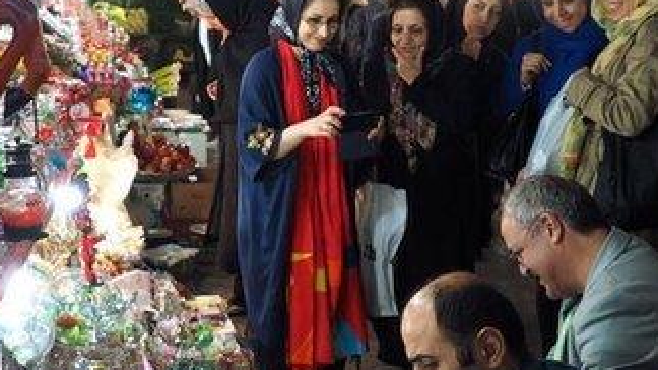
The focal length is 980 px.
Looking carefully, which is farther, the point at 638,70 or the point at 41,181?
the point at 638,70

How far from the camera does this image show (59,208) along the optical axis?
2.87 m

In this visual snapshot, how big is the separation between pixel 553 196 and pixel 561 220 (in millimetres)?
55

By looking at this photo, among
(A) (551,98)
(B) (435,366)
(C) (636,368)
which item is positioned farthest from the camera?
(A) (551,98)

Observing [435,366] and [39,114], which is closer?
[435,366]

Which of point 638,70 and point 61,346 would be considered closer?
point 61,346

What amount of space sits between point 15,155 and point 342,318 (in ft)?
6.06

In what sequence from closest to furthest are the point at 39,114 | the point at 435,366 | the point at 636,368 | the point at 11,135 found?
the point at 435,366
the point at 636,368
the point at 11,135
the point at 39,114

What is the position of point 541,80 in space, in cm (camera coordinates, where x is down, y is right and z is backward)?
(-41, 82, -386)

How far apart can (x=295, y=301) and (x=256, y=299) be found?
0.13 m

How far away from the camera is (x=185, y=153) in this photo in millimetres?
5477

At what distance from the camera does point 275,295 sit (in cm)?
328

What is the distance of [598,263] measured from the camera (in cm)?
211

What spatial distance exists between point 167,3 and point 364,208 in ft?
28.6

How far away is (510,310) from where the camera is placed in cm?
168

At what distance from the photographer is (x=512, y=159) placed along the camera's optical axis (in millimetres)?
3954

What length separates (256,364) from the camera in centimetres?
350

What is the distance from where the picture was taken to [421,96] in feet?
12.1

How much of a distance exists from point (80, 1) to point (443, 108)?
7.98 feet

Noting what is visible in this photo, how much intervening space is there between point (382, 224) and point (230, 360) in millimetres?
1060

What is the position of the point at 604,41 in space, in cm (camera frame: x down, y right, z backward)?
(-54, 104, -377)

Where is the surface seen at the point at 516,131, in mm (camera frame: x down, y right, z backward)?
(-214, 745, -3954)

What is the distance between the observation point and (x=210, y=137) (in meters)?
6.75
